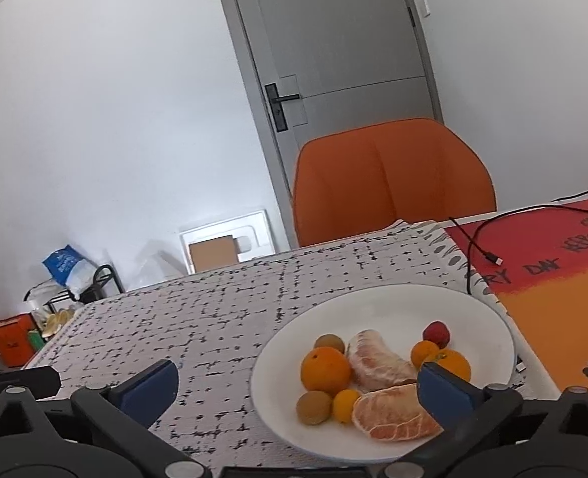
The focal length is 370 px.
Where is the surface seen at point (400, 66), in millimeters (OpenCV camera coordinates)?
(502, -834, 1614)

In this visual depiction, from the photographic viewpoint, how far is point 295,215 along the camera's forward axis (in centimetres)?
79.0

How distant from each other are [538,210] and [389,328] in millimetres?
411

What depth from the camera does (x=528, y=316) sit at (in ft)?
1.028

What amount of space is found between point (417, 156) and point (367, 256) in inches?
17.55

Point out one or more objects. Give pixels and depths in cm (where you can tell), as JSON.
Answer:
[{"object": "black cable", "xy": [487, 256]}, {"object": "red fruit", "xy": [436, 333], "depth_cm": 28.7}, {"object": "white plate", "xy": [385, 304], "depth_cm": 34.8}]

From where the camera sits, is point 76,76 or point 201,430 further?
point 76,76

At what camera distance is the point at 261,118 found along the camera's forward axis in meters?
1.709

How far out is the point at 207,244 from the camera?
1863 mm

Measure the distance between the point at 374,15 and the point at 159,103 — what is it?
1129mm

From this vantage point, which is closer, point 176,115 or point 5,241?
point 176,115

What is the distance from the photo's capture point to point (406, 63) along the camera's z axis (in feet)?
5.271

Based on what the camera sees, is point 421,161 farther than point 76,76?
No

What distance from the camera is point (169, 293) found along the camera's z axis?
59.4cm

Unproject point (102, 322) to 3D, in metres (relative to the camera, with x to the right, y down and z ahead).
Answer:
(-0.321, 0.134, 0.556)

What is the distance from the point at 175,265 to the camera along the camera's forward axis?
189.7 cm

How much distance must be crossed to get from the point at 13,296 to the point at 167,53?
189.7 centimetres

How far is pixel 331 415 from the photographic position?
25.1 centimetres
